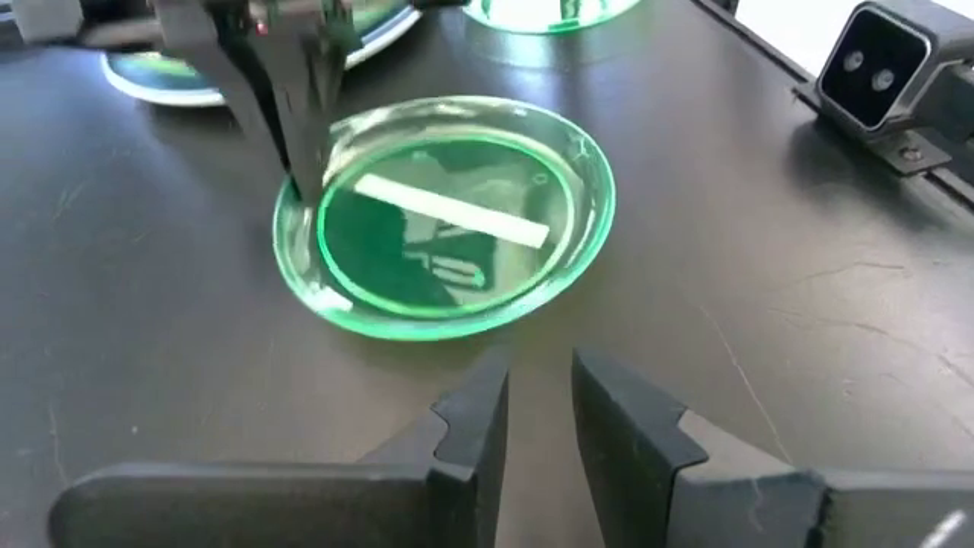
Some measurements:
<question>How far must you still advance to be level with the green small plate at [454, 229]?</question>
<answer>About 12.9 centimeters.</answer>
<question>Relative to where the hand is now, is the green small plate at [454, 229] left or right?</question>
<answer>Left, as far as I can tell.</answer>
